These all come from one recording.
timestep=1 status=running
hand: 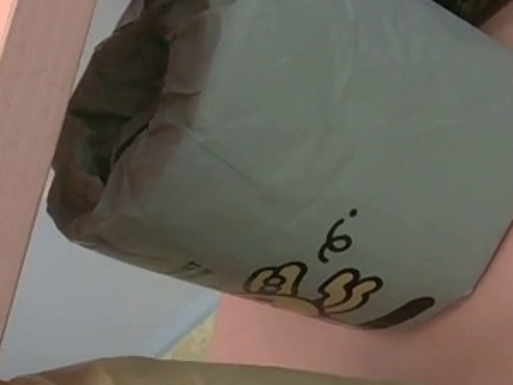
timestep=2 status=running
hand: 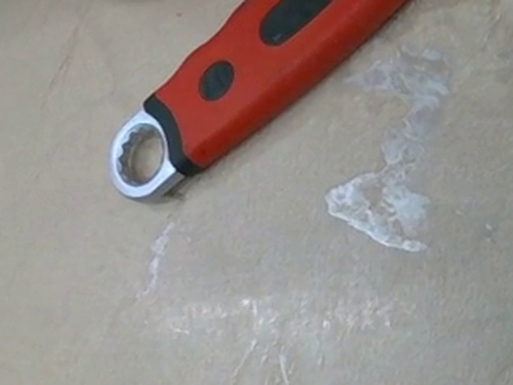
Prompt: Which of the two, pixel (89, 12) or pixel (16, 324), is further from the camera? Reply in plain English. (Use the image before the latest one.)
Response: Pixel (16, 324) is further away.

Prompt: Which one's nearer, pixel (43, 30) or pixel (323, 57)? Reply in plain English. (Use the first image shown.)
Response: Pixel (43, 30) is closer to the camera.

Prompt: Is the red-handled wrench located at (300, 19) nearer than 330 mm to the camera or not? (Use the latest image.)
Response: Yes.

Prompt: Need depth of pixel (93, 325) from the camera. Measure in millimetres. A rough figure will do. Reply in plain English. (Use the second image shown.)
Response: It's 273 mm away.

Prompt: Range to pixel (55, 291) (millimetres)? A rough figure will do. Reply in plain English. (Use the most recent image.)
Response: About 287 mm from the camera.

